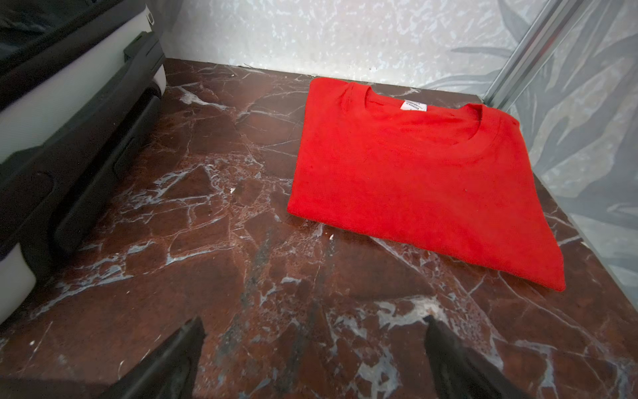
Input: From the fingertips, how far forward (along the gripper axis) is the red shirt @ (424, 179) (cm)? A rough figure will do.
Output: 15 centimetres forward.
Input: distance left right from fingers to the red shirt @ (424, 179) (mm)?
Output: Around 117 millimetres to the right.
